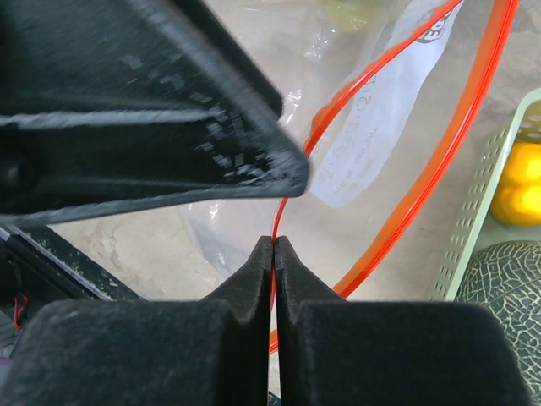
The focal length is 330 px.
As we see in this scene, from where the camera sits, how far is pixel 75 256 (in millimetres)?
404

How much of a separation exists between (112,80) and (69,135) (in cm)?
1.6

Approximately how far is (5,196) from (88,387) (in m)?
0.064

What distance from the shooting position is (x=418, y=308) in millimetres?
34

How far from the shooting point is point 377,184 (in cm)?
32.7

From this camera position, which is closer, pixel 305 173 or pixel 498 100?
pixel 305 173

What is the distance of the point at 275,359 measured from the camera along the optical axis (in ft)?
0.318

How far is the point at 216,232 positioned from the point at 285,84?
174 millimetres

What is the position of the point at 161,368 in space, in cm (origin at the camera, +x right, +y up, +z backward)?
(-1.1, -1.5, -3.1)

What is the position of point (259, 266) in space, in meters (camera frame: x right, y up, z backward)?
(-0.005, -0.019, -0.104)

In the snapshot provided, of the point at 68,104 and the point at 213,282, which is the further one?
the point at 213,282

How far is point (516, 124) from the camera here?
22.8 cm

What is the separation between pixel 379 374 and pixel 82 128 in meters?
0.077

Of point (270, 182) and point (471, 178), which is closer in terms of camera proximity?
point (270, 182)

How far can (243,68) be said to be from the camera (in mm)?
137

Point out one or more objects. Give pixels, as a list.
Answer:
- zipper strip (411,213)

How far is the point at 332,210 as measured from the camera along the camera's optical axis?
13.23 inches

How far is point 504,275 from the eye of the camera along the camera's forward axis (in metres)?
0.218
